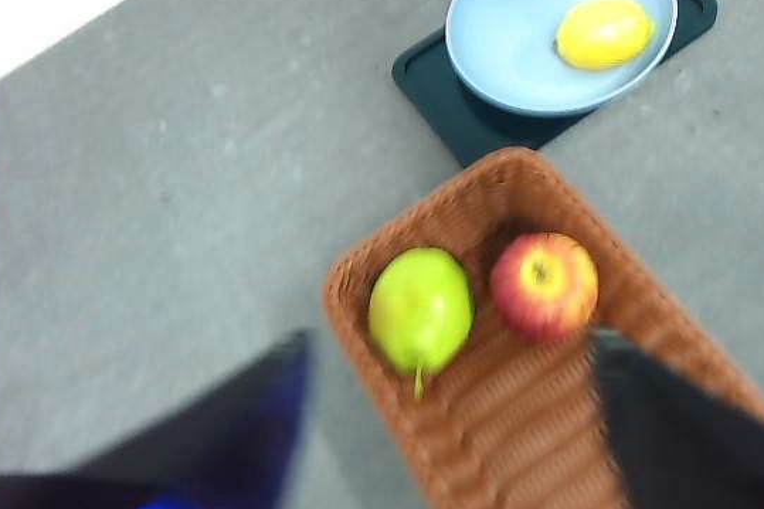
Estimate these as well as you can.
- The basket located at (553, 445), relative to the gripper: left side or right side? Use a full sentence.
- In this image, the basket located at (553, 445) sits on the gripper's right.
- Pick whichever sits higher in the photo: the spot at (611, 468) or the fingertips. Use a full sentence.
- The fingertips are higher in the photo.
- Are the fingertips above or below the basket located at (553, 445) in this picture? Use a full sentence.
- In the picture, the fingertips are above the basket located at (553, 445).
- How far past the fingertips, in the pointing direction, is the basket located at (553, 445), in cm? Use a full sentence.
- Looking down the gripper's axis, the fingertips are behind the basket located at (553, 445) by 24.8 cm.
